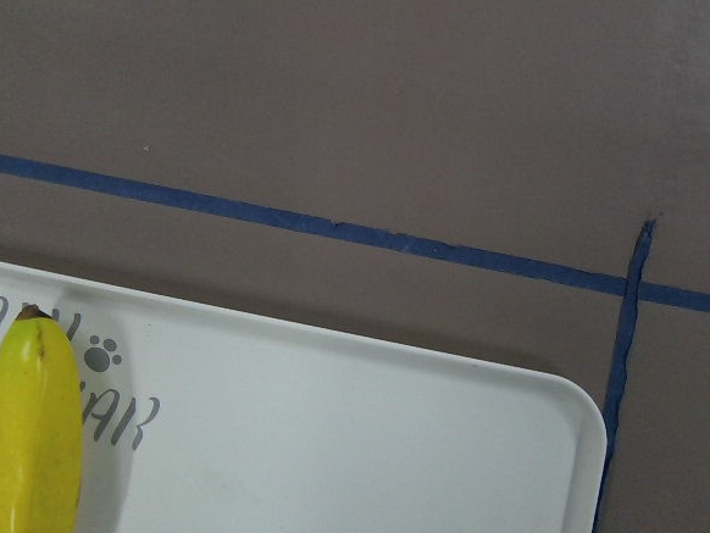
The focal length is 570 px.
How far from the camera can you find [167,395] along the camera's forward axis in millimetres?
305

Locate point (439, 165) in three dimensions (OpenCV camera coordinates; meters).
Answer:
(0.046, -0.055, 0.310)

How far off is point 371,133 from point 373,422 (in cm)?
15.7

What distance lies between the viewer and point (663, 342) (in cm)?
30.3

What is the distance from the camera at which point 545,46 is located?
1.022 feet

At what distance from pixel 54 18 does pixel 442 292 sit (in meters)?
0.26

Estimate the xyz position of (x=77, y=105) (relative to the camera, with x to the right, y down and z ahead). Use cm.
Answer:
(-15.3, -8.9, 31.6)

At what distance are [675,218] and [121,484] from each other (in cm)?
33.1

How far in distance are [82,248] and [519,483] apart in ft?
0.88

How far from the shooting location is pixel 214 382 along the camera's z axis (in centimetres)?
30.5

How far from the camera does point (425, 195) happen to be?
0.31m

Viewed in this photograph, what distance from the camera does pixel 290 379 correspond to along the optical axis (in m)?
0.30

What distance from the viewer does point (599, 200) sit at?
1.007 ft

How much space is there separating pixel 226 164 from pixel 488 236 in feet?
0.49

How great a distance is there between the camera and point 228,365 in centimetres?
30.5

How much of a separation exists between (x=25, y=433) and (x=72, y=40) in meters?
0.21

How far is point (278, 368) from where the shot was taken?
11.99 inches

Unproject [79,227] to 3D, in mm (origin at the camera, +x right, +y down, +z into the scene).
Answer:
(-150, -21, 312)
